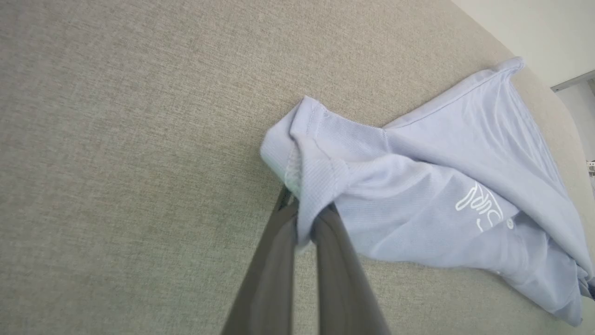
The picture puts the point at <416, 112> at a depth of 0.21 metres.
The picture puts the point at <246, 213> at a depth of 0.14 metres.
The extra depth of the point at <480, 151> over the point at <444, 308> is 0.04 metres.
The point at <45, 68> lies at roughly 0.11 metres from the camera.
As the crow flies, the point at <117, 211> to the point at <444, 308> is 0.26 metres.
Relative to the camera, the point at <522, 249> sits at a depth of 0.20 metres.
